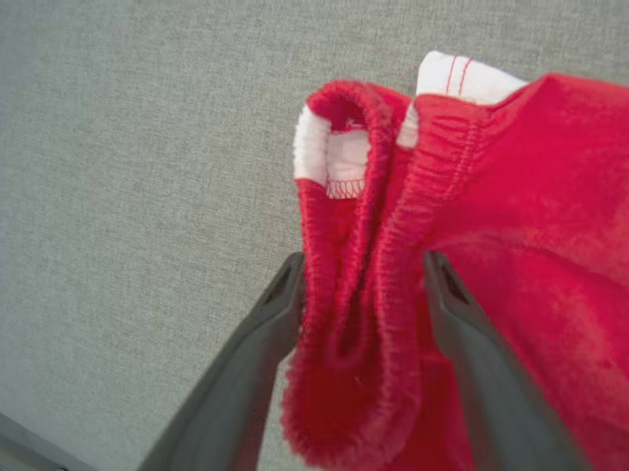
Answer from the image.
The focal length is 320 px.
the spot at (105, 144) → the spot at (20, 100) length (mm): 83
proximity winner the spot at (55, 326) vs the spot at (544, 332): spot at (544, 332)
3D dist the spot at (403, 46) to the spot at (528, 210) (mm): 88
